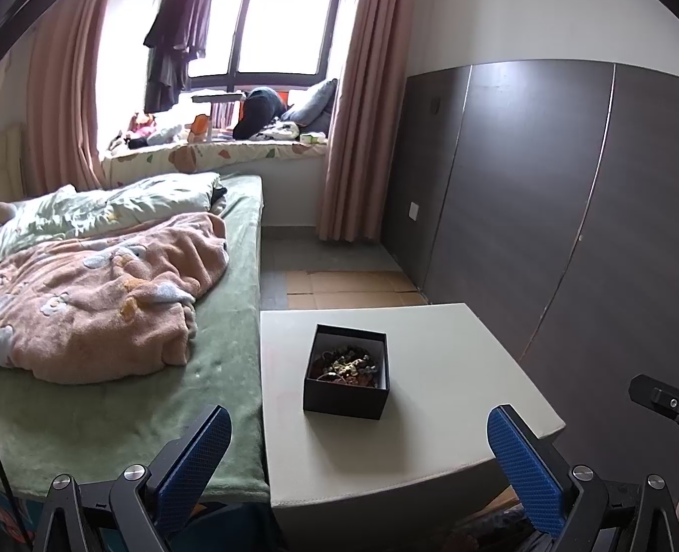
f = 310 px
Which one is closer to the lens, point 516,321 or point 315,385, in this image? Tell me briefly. Looks like point 315,385.
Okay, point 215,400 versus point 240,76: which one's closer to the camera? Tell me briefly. I'd say point 215,400.
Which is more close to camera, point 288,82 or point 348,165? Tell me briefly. Point 348,165 is nearer the lens.
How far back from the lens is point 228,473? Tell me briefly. Maybe 0.270 m.
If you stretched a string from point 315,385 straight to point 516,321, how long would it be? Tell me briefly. Around 0.824 m, point to point.
